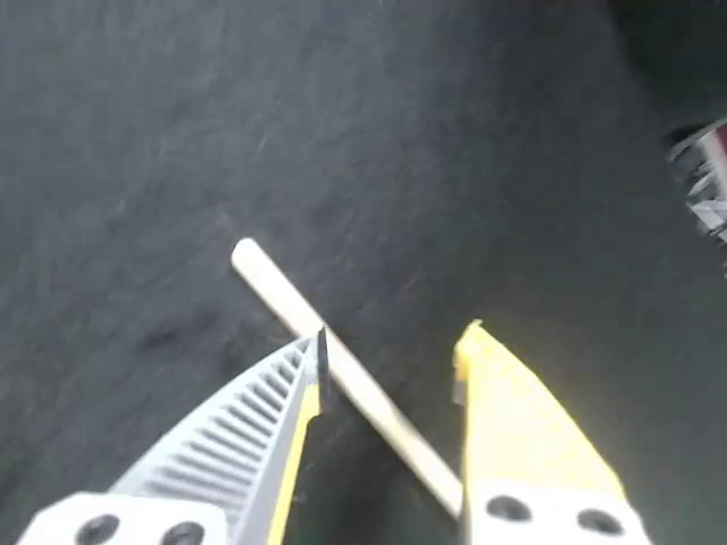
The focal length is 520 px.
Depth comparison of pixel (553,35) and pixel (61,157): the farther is pixel (553,35).
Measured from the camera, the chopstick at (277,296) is 130 mm away.
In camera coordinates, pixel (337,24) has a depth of 144 mm.
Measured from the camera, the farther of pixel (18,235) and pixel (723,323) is pixel (723,323).
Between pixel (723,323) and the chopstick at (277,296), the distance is 190 mm.
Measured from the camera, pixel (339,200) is 142 mm away.
